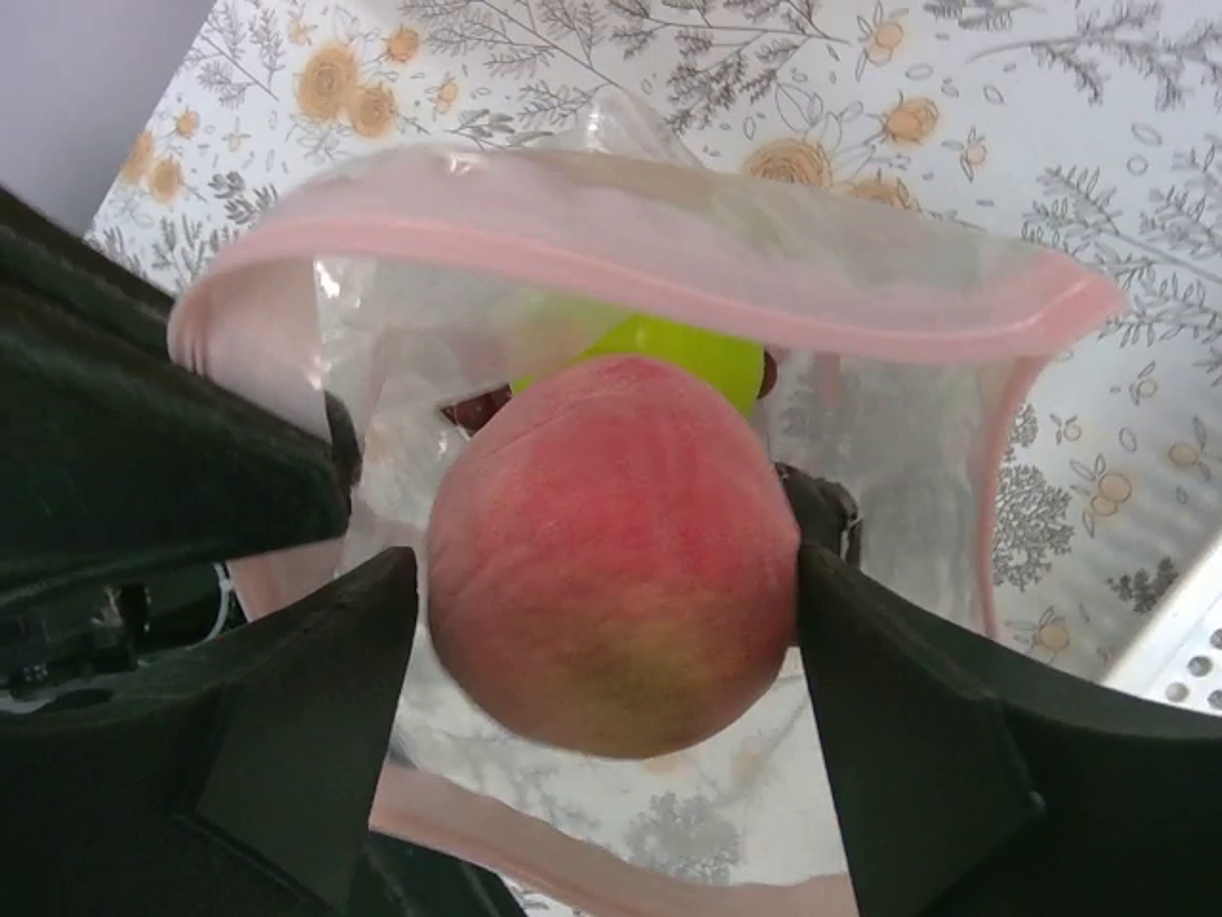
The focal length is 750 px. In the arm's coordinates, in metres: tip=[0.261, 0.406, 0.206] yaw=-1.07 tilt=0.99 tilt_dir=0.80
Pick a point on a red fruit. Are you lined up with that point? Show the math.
Red fruit: at (613, 530)
Where the gripper would land, going straight down: (604, 563)
Gap right in the picture ≈ 0.015 m
Gap up in the picture ≈ 0.008 m
Picture right, in the arm's axes = (cos(yaw), sin(yaw)) = (cos(-1.07), sin(-1.07)) = (0.480, -0.877)
Picture up, in the arm's axes = (-sin(yaw), cos(yaw)) = (0.877, 0.480)
Move = gap right * picture right + gap up * picture up = 0.015 * (0.480, -0.877) + 0.008 * (0.877, 0.480) = (0.014, -0.009) m
Goal = tip + move = (0.261, 0.406) + (0.014, -0.009) = (0.275, 0.397) m
Length of the move = sqrt(0.014^2 + (-0.009)^2) = 0.017 m
Lined up (within 0.02 m)? 0.017 < 0.02, so yes
